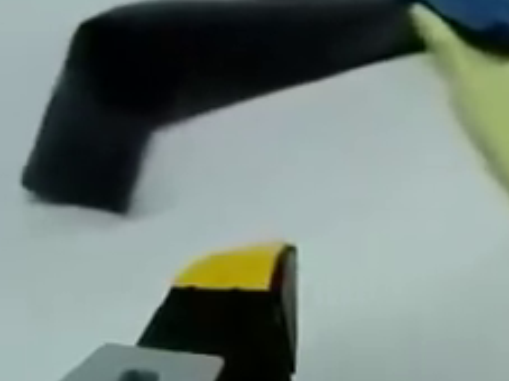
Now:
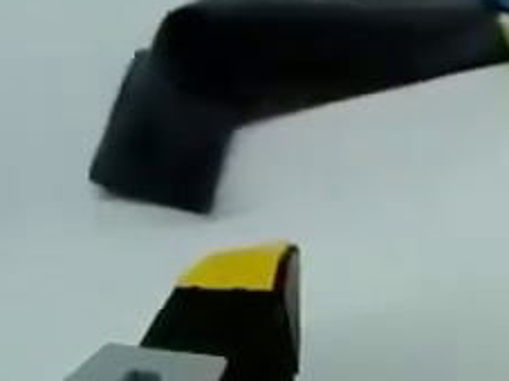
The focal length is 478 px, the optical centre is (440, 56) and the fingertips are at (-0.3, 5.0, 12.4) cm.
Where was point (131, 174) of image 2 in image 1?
[58, 180]
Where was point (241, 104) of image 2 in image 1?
[155, 107]
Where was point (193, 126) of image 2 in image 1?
[112, 131]
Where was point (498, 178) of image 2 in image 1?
[402, 169]
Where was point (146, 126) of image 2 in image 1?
[70, 133]
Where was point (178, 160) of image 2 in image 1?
[99, 164]
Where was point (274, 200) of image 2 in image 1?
[191, 199]
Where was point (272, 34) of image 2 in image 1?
[180, 38]
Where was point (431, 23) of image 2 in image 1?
[343, 17]
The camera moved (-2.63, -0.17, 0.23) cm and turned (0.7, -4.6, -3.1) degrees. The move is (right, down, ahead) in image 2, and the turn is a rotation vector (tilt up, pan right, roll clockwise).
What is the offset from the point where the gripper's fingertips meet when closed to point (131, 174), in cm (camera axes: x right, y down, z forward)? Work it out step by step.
Match in image 1: (58, 180)
Lens distortion: too large to triangulate
Depth by eye ≈ 15.2 cm
Right of the camera ≈ -11.9 cm
Down from the camera ≈ 4.6 cm
Offset = (right, down, depth) - fingertips = (-11.9, 4.6, 15.2) - (-0.3, 5.0, 12.4) = (-11.6, -0.4, 2.8) cm
Between the fingers? no
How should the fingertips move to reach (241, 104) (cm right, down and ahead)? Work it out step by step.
Match in image 1: (155, 107)
Lens distortion: too large to triangulate
Depth by eye ≈ 19.2 cm
Right of the camera ≈ -8.6 cm
Down from the camera ≈ 2.1 cm
Offset = (right, down, depth) - fingertips = (-8.6, 2.1, 19.2) - (-0.3, 5.0, 12.4) = (-8.3, -2.9, 6.8) cm
Between the fingers? no
